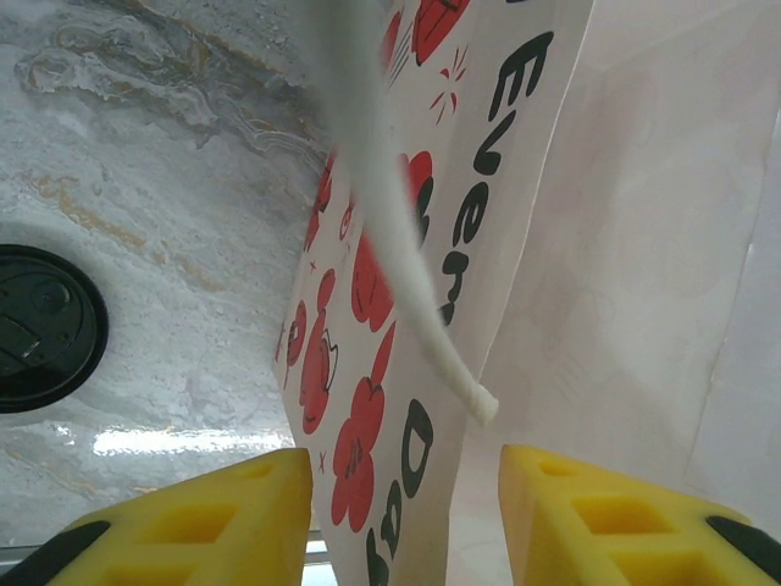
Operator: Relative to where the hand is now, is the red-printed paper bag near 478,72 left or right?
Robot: right
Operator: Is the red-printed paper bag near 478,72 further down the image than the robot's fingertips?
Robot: no
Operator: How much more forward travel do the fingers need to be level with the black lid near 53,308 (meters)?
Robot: ~0.170 m
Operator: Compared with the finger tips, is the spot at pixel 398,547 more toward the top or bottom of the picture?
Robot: bottom
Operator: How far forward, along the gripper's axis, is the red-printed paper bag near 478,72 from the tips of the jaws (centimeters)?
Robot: ~5.4 cm
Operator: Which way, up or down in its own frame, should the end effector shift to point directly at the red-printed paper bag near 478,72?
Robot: up
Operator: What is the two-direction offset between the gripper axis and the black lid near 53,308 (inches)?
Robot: left: 7.9 in, down: 2.1 in
